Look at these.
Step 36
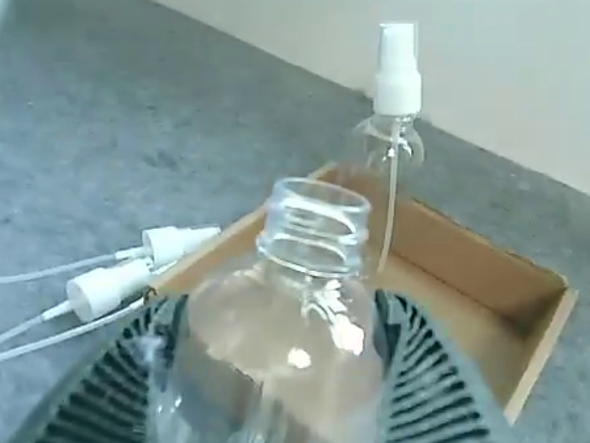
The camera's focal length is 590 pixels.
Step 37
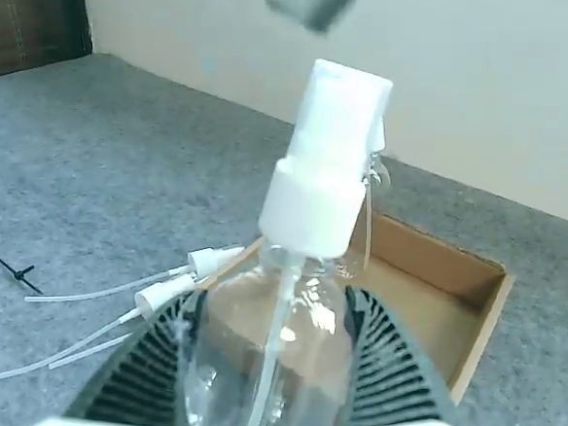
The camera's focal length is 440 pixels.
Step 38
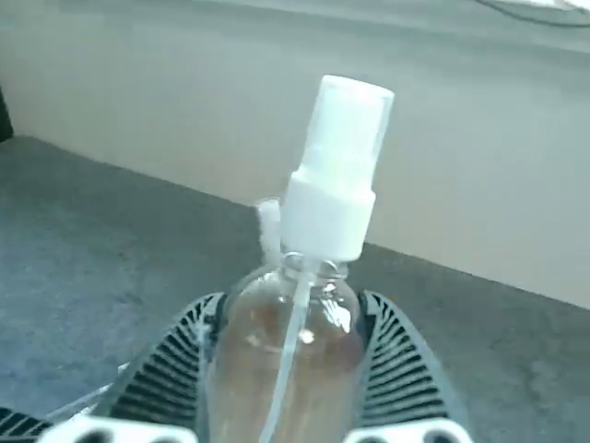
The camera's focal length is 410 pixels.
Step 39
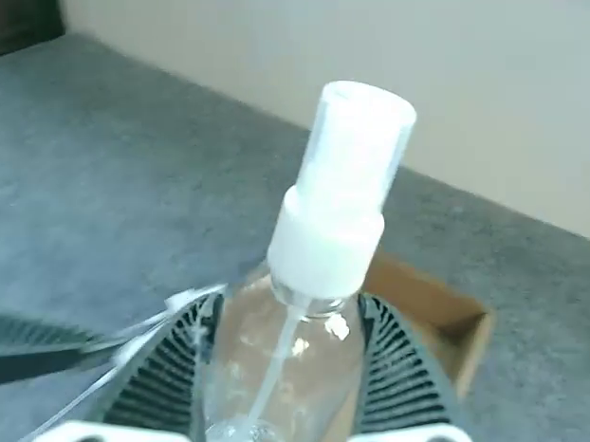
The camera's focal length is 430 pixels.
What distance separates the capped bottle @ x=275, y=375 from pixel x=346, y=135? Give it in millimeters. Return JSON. {"result_mm": 61}
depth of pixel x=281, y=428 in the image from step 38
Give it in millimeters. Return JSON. {"result_mm": 106}
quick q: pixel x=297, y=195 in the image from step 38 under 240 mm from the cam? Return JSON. {"result": true}
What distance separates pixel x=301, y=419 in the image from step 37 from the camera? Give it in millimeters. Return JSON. {"result_mm": 105}
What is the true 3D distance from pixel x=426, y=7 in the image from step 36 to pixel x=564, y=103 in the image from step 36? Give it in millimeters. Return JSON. {"result_mm": 128}
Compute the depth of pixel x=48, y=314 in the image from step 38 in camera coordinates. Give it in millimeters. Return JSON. {"result_mm": 363}
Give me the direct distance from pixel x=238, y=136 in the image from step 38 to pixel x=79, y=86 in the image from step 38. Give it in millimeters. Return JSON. {"result_mm": 249}
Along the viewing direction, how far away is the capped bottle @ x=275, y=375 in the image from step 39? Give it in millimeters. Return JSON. {"result_mm": 106}
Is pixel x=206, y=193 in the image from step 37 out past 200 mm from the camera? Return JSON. {"result": true}
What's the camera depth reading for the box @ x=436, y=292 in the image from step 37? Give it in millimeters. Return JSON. {"result_mm": 330}
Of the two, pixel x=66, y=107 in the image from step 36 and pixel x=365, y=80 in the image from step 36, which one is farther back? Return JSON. {"result": "pixel x=365, y=80 in the image from step 36"}
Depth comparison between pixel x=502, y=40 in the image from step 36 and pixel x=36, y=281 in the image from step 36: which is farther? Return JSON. {"result": "pixel x=502, y=40 in the image from step 36"}
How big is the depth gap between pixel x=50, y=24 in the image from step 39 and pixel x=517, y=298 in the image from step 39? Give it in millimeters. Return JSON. {"result_mm": 298}
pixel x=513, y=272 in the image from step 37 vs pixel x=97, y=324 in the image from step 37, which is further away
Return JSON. {"result": "pixel x=513, y=272 in the image from step 37"}
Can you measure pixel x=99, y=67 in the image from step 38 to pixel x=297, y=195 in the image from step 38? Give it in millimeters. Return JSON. {"result_mm": 548}
